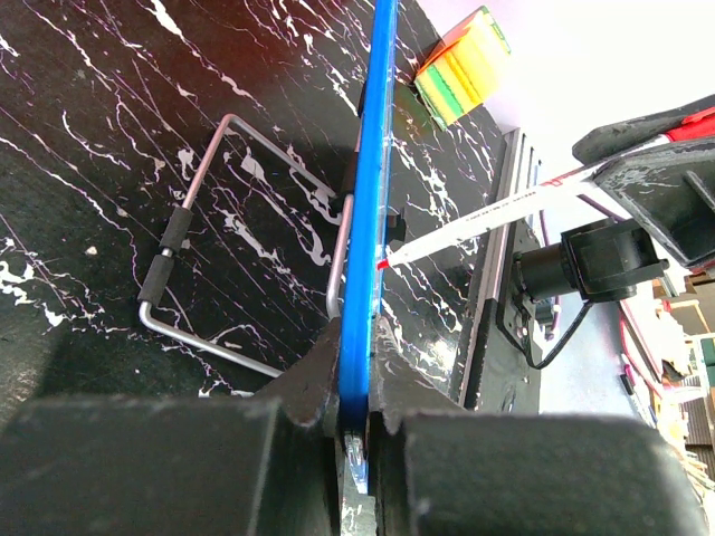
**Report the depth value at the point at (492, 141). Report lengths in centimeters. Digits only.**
63.2

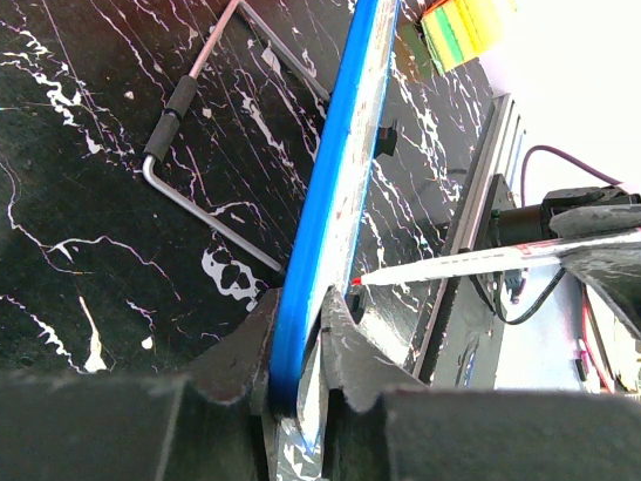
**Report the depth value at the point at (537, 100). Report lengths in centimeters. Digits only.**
76.0

